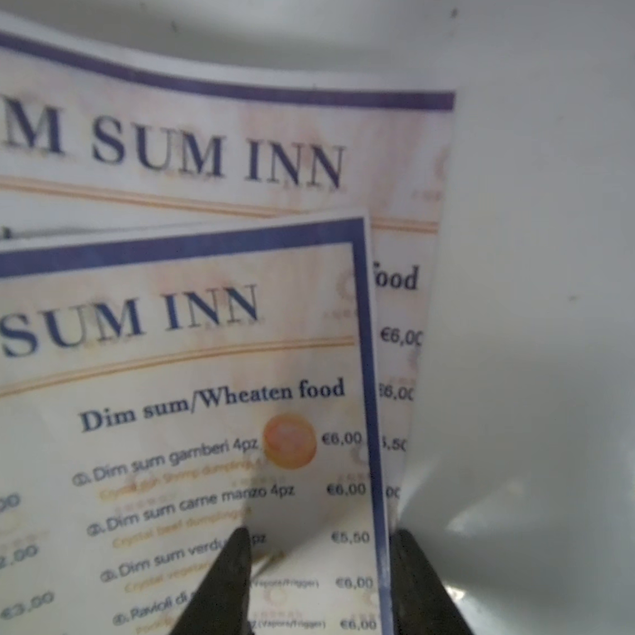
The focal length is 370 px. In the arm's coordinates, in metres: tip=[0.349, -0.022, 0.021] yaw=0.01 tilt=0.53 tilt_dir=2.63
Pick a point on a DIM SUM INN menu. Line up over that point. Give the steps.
DIM SUM INN menu: at (106, 396)
Going straight down, the gripper lands at: (335, 547)
Offset right in the picture ≈ -0.033 m
Offset up in the picture ≈ 0.043 m
Picture right, in the arm's axes = (cos(yaw), sin(yaw)) = (cos(0.01), sin(0.01)) = (1.000, 0.010)
Picture up, in the arm's axes = (-sin(yaw), cos(yaw)) = (-0.010, 1.000)
Move = offset right * picture right + offset up * picture up = -0.033 * (1.000, 0.010) + 0.043 * (-0.010, 1.000) = (-0.033, 0.043) m
New position = tip + move = (0.349, -0.022) + (-0.033, 0.043) = (0.316, 0.021) m
Distance to move = sqrt((-0.033)^2 + 0.043^2) = 0.054 m
Lined up before moving (within 0.02 m)? 0.054 >= 0.02, so no
